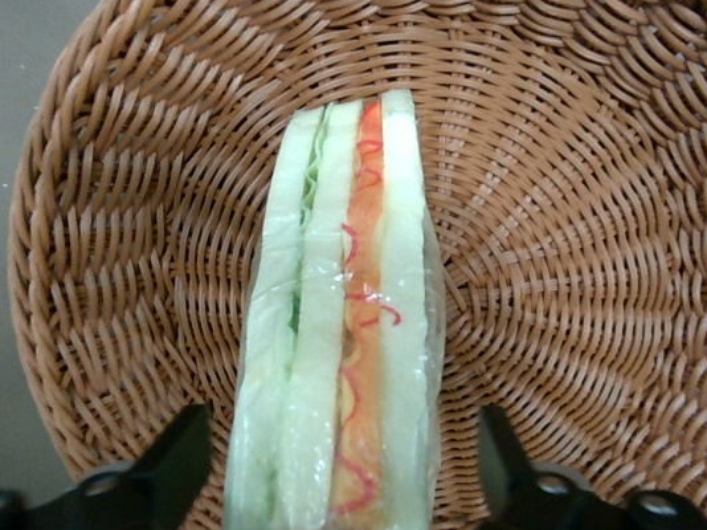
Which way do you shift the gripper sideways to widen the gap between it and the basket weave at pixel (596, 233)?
Left.
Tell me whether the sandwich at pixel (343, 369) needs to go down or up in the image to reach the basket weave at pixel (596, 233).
Up.
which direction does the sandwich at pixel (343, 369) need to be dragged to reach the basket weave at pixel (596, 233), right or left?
Right.
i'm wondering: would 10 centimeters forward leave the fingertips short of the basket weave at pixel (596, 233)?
No.
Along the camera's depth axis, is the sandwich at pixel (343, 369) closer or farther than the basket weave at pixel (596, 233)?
Closer.
